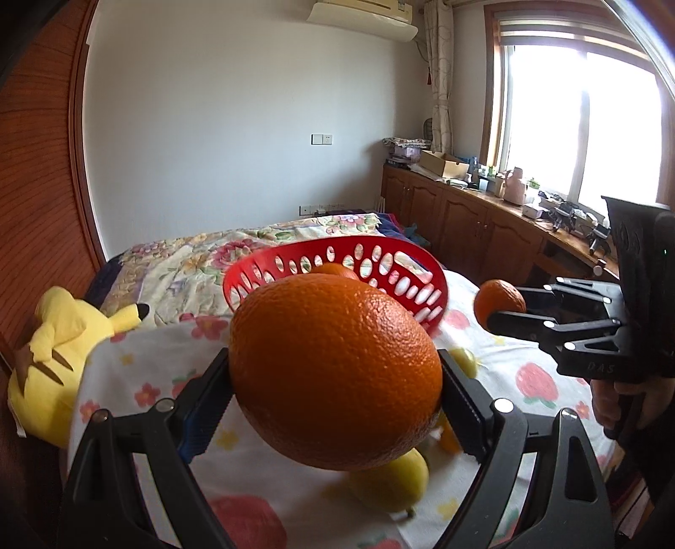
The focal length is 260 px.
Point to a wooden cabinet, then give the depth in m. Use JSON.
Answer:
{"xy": [477, 220], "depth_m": 1.351}

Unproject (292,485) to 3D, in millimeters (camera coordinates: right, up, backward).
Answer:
(-36, -176, -169)

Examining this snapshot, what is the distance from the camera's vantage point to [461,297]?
1.372 feet

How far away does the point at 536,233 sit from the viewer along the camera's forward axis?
985 mm

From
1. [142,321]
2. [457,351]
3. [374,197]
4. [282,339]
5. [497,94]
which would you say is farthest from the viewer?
[374,197]

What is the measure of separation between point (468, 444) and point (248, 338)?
8.2 cm

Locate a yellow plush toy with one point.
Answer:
(59,351)

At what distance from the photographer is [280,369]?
7.1 centimetres

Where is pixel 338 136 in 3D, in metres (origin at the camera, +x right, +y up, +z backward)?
(0.025, 1.153, -1.868)

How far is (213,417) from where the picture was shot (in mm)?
76

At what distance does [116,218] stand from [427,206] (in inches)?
95.85

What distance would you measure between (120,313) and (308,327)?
72.2cm

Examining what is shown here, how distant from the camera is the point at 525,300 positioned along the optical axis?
18.0 cm

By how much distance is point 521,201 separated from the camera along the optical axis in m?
1.25

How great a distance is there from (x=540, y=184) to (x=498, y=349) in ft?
4.93

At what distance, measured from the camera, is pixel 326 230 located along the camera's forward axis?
1.29m

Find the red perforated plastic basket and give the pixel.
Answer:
(338, 270)

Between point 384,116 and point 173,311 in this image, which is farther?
point 384,116

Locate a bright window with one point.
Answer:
(578, 118)

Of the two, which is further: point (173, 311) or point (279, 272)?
point (173, 311)

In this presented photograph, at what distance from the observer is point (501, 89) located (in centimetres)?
122.8
